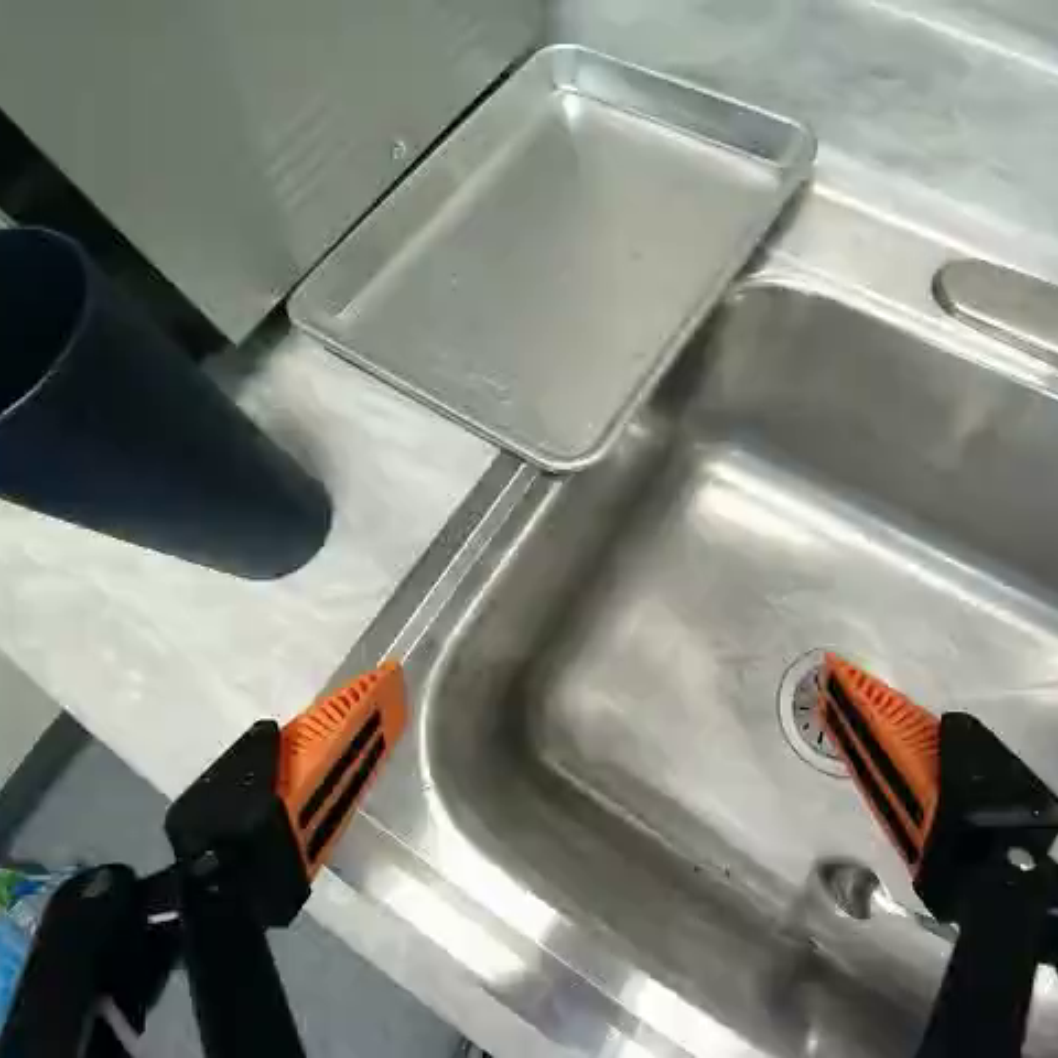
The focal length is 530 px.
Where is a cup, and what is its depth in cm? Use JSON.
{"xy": [128, 430], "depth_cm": 18.0}
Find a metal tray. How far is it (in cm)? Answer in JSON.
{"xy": [569, 245], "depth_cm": 37.9}
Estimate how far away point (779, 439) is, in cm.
48.4
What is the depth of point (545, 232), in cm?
38.2
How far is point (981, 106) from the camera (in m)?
0.330
